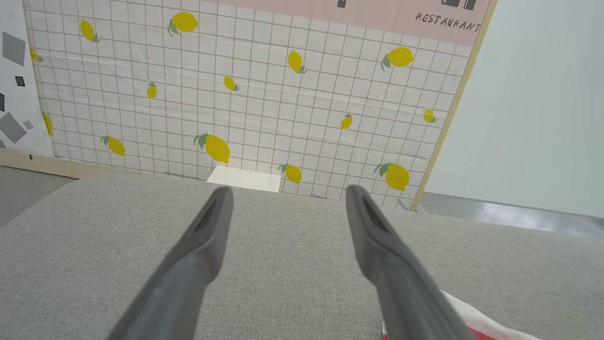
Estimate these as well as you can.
Question: Which is at less depth: the surface at 541,203 or the surface at 262,260?
Answer: The surface at 262,260 is in front.

Question: What's the camera's distance to the surface at 424,248? Answer in metres.
Answer: Approximately 0.352m.

Question: What's the camera's distance to the surface at 240,22? Answer in metres.
Answer: It's 0.743m away.

Question: What's the distance to the surface at 175,314 from the camera position? Answer in metres.
Answer: It's 0.060m away.

Question: What depth would a depth sensor at the camera report for the surface at 234,323? Answer in metres.
Answer: It's about 0.217m away.

Question: Can you tell if the surface at 397,4 is more than 1m away from the camera?
Answer: Nope

